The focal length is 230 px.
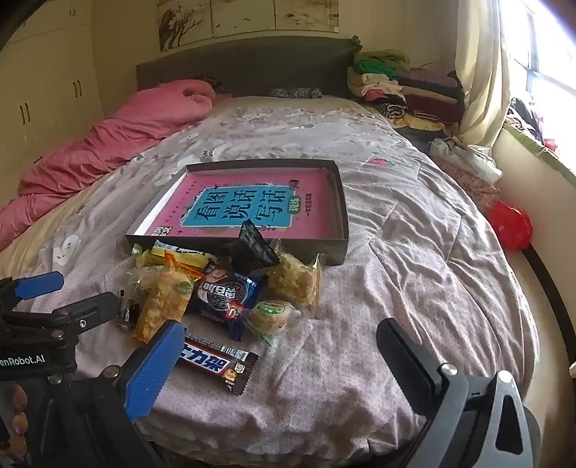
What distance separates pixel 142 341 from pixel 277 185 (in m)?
0.318

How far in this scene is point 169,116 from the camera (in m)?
0.740

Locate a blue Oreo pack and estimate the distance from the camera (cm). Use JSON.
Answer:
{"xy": [223, 292], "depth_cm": 21.6}

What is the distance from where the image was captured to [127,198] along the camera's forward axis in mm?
405

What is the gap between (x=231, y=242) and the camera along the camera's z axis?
0.833 ft

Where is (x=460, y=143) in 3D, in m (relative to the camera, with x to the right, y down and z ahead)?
(1.164, -0.641, 1.158)

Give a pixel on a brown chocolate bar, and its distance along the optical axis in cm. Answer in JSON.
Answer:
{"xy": [220, 364], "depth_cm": 17.2}

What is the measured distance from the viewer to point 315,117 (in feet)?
2.874

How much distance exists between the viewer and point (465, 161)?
40.75 inches

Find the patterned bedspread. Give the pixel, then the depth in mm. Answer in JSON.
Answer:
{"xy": [416, 273], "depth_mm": 257}

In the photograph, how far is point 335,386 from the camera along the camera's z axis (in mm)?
157

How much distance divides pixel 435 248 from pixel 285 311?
25.0 centimetres

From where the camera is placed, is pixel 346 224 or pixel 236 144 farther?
pixel 236 144

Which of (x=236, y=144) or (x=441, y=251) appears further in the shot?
(x=236, y=144)

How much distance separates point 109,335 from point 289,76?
2133 millimetres

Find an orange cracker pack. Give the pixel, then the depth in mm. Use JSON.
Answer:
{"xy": [163, 303], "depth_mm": 189}

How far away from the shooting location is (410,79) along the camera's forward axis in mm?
1310

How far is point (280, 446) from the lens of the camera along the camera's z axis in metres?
0.139

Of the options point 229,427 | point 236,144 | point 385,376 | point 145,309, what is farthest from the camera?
point 236,144

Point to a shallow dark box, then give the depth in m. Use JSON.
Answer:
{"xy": [344, 216], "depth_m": 0.281}

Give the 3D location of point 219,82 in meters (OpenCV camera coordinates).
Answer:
(-0.587, -1.360, 1.684)

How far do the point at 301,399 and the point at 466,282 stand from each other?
0.260 meters

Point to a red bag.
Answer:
[511,224]
